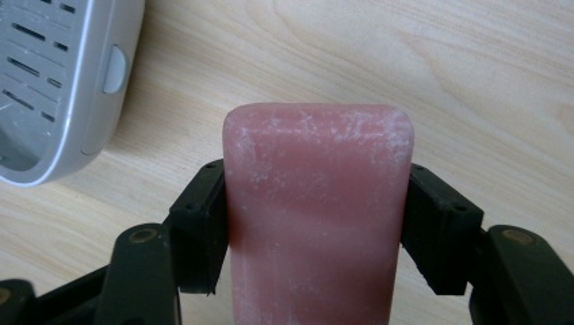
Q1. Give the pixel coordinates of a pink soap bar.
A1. x=318, y=203

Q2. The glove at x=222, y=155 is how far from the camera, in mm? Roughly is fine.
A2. No glove in this image

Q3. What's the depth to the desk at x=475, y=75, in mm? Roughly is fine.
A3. Around 146 millimetres

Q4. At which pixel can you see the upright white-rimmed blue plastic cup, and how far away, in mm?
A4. Not in view

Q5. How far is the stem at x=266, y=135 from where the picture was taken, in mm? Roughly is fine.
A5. Stem not visible

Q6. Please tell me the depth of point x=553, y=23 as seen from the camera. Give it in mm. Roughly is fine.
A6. Around 138 millimetres

